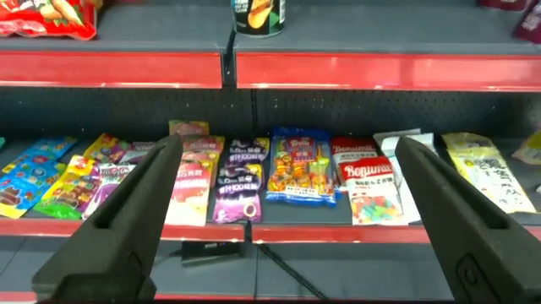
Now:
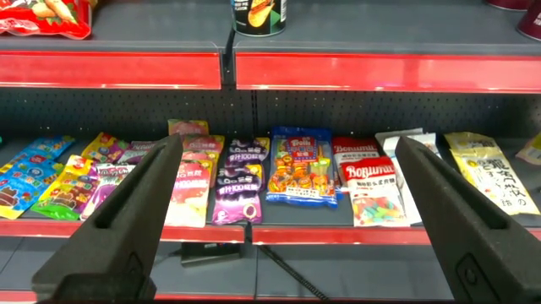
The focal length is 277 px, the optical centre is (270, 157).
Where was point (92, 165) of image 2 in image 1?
[94, 165]
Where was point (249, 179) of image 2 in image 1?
[249, 178]
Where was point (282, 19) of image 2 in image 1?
[281, 21]
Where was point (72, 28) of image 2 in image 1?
[78, 29]
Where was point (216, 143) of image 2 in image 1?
[217, 143]
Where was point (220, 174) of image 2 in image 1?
[220, 174]
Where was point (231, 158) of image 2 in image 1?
[231, 158]
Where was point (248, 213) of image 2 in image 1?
[248, 212]
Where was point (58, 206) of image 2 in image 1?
[61, 205]
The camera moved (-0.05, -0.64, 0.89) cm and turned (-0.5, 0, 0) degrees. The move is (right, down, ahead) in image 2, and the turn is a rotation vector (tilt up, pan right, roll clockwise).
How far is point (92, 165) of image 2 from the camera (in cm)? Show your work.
In image 1: (94, 165)
Lens distortion: small
With the camera's turn undone = (94, 165) rotated by (0.5, 0, 0) degrees = (94, 163)
Parallax in x = 94 - 92 = 2 px, too small to triangulate
Depth by eye ≈ 67.0 cm
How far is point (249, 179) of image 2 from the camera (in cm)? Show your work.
In image 1: (249, 178)
Lens distortion: small
With the camera's turn undone = (249, 178) rotated by (0.5, 0, 0) degrees = (249, 176)
Parallax in y = 176 - 179 = -3 px, too small to triangulate
Depth by eye ≈ 64.7 cm
